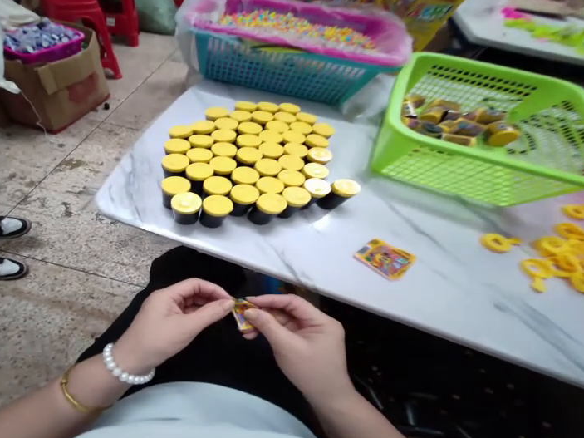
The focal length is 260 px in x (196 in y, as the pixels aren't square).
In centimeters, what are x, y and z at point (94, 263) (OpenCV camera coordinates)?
(-71.6, 21.4, 77.7)

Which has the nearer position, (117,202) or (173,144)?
(117,202)

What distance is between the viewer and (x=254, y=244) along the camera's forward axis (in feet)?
0.991

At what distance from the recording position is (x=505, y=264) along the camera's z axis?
0.440 meters

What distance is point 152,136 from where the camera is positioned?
349 millimetres

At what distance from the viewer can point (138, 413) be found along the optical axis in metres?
0.201

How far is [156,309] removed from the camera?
0.202m

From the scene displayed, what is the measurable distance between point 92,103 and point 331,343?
1.792 m

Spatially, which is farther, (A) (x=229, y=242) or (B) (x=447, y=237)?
(B) (x=447, y=237)

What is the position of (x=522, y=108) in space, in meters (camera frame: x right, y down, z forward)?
(0.349, -0.235, 0.647)

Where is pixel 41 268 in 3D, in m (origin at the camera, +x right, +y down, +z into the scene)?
(-0.898, 0.234, 0.688)

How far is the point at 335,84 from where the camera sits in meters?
0.525

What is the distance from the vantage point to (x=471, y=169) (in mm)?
426

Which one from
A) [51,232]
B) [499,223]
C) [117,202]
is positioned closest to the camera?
[117,202]

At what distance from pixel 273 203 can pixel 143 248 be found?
0.834 m

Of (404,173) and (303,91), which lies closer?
(404,173)

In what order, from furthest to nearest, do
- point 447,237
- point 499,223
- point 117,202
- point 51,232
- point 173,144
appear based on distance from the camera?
point 51,232, point 499,223, point 447,237, point 173,144, point 117,202

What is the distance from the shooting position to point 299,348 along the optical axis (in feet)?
0.786

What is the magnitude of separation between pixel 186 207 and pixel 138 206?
2.98 inches

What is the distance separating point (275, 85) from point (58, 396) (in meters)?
0.650

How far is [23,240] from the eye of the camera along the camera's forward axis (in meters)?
0.718

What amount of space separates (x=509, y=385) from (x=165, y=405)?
0.672 metres

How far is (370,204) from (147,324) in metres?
0.342
